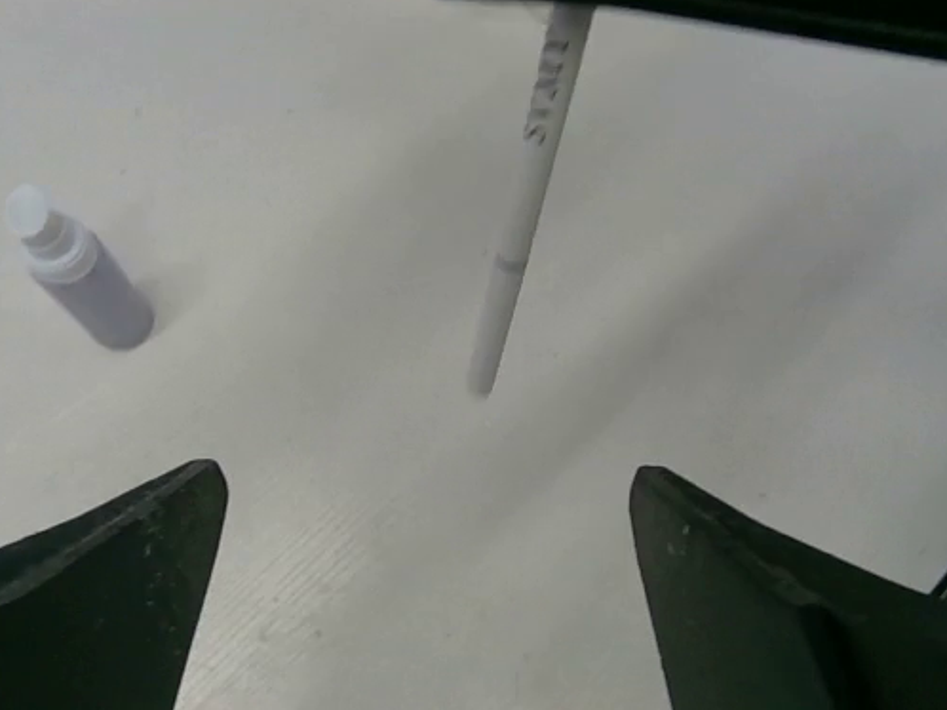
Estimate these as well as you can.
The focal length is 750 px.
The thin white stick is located 0.087 m from the end effector's fingertips.
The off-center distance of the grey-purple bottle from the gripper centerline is 0.151 m left.
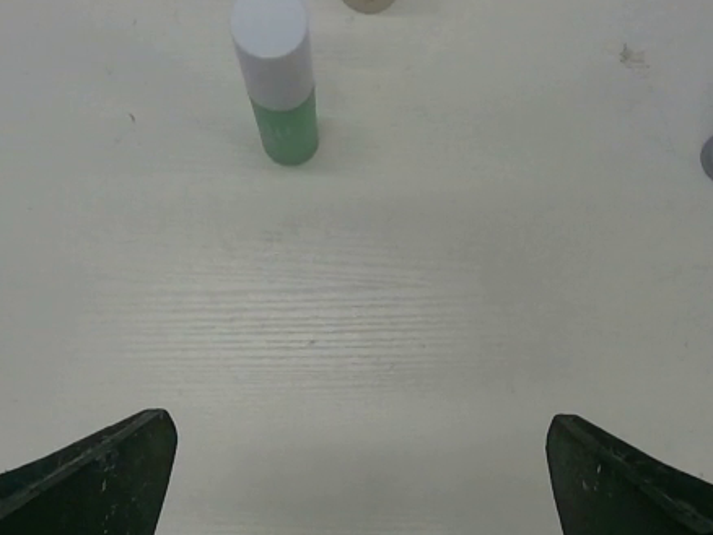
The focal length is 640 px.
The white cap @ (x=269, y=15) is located 0.172 m from the end effector's fingertips.
